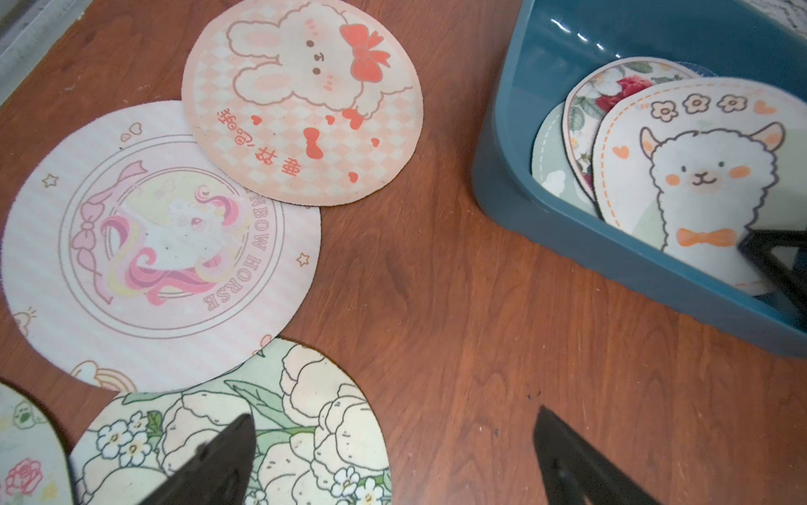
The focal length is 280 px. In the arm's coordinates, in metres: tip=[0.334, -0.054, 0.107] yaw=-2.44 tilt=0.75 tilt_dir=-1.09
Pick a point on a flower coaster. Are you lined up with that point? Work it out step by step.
Flower coaster: pixel (315, 429)
Going straight down, the gripper lands at: (369, 381)
Gap right in the image ≈ -0.032 m
Gap up in the image ≈ -0.025 m
Image right, in the arm's axes = (cos(yaw), sin(yaw)) = (cos(-2.44), sin(-2.44)) = (-0.764, -0.645)
Image up, in the arm's axes = (-sin(yaw), cos(yaw)) = (0.645, -0.764)
Move = gap right × image right + gap up × image up = -0.032 × (-0.764, -0.645) + (-0.025) × (0.645, -0.764) = (0.008, 0.040) m
Target = tip + move = (0.334, -0.054) + (0.008, 0.040) = (0.342, -0.014) m
Distance to move = √(0.008² + 0.040²) = 0.041 m
Lined up (within 0.02 m)? 0.041 ≥ 0.02, so no
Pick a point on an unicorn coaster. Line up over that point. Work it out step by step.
Unicorn coaster: pixel (162, 245)
Going straight down, the gripper lands at: (369, 381)
Gap right in the image ≈ -0.131 m
Gap up in the image ≈ 0.077 m
Image right, in the arm's axes = (cos(yaw), sin(yaw)) = (cos(-2.44), sin(-2.44)) = (-0.764, -0.645)
Image up, in the arm's axes = (-sin(yaw), cos(yaw)) = (0.645, -0.764)
Move = gap right × image right + gap up × image up = -0.131 × (-0.764, -0.645) + 0.077 × (0.645, -0.764) = (0.150, 0.026) m
Target = tip + move = (0.334, -0.054) + (0.150, 0.026) = (0.484, -0.028) m
Distance to move = √(0.150² + 0.026²) = 0.152 m
Already lined up (within 0.02 m)? 0.152 ≥ 0.02, so no
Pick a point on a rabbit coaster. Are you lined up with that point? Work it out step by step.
Rabbit coaster: pixel (301, 100)
Going straight down, the gripper lands at: (369, 381)
Gap right in the image ≈ -0.057 m
Gap up in the image ≈ 0.187 m
Image right, in the arm's axes = (cos(yaw), sin(yaw)) = (cos(-2.44), sin(-2.44)) = (-0.764, -0.645)
Image up, in the arm's axes = (-sin(yaw), cos(yaw)) = (0.645, -0.764)
Move = gap right × image right + gap up × image up = -0.057 × (-0.764, -0.645) + 0.187 × (0.645, -0.764) = (0.164, -0.106) m
Target = tip + move = (0.334, -0.054) + (0.164, -0.106) = (0.498, -0.160) m
Distance to move = √(0.164² + (-0.106)²) = 0.195 m
Lined up (within 0.02 m)? 0.195 ≥ 0.02, so no
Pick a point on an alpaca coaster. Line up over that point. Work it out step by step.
Alpaca coaster: pixel (698, 174)
Going straight down, the gripper lands at: (369, 381)
Gap right in the image ≈ 0.279 m
Gap up in the image ≈ 0.154 m
Image right, in the arm's axes = (cos(yaw), sin(yaw)) = (cos(-2.44), sin(-2.44)) = (-0.764, -0.645)
Image up, in the arm's axes = (-sin(yaw), cos(yaw)) = (0.645, -0.764)
Move = gap right × image right + gap up × image up = 0.279 × (-0.764, -0.645) + 0.154 × (0.645, -0.764) = (-0.114, -0.298) m
Target = tip + move = (0.334, -0.054) + (-0.114, -0.298) = (0.220, -0.352) m
Distance to move = √((-0.114)² + (-0.298)²) = 0.319 m
Already lined up (within 0.02 m)? 0.319 ≥ 0.02, so no
